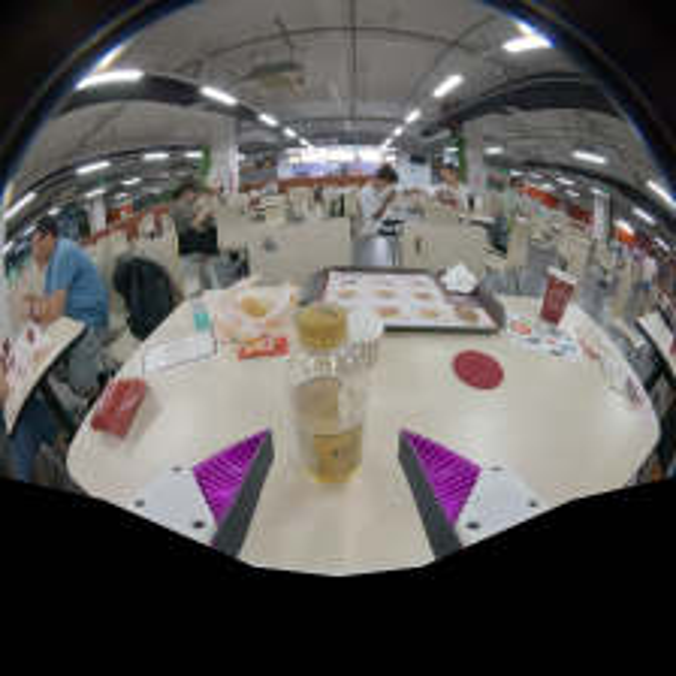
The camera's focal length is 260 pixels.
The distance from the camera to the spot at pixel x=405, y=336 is 456 mm.
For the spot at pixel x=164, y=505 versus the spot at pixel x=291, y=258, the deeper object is the spot at pixel x=291, y=258.
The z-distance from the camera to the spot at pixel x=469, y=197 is 2207 mm.
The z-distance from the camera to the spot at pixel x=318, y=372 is 165 mm.
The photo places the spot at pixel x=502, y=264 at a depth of 1823 mm.
